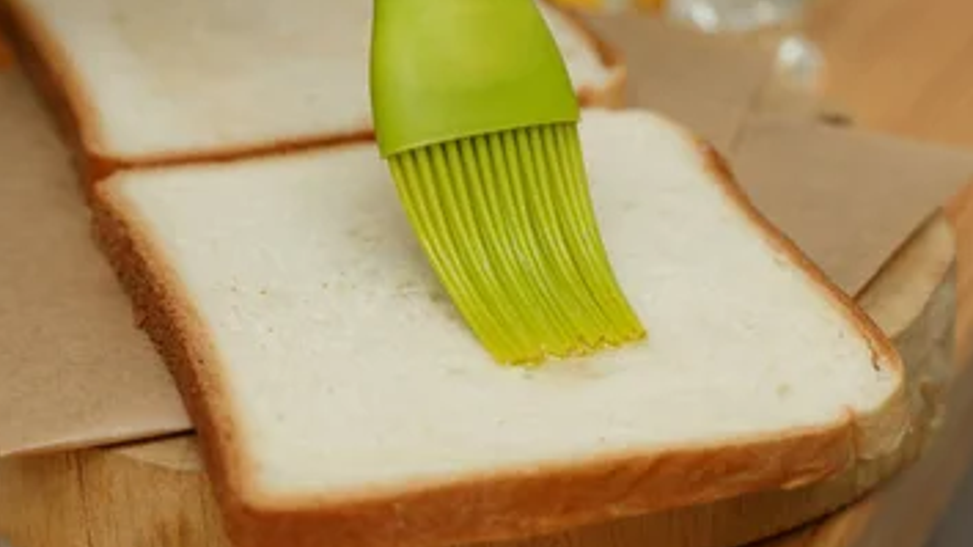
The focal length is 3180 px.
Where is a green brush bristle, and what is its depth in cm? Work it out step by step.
Pixel: (518, 243)
Edges: (446, 144), (595, 350)
Span in pixels = √((595 − 446)² + (350 − 144)²) = 254 px
True span ≈ 3.8 cm
Distance from the camera = focal length × true span ÷ span in pixels = 3180 × 3.8 ÷ 254 = 47.6 cm
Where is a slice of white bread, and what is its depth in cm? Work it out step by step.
Pixel: (430, 402)
Edges: (144, 325), (902, 380)
Span in pixels = √((902 − 144)² + (380 − 325)²) = 760 px
True span ≈ 11.2 cm
Distance from the camera = focal length × true span ÷ span in pixels = 3180 × 11.2 ÷ 760 = 46.9 cm
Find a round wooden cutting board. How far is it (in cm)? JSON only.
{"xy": [169, 479], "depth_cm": 46.3}
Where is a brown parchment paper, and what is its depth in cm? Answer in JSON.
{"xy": [83, 311], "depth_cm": 49.4}
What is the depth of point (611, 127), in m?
0.54
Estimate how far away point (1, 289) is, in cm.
49.7
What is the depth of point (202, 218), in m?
0.51
